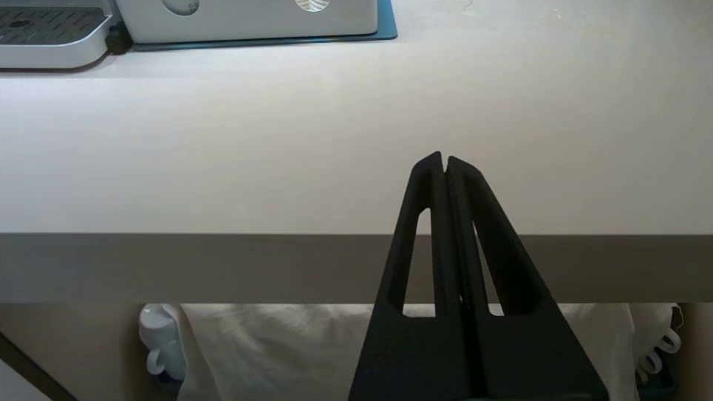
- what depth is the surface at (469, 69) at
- 19.2 inches
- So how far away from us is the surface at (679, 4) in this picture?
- 23.1 inches
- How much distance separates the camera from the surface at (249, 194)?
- 14.7 inches
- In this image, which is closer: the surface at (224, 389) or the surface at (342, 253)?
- the surface at (342, 253)
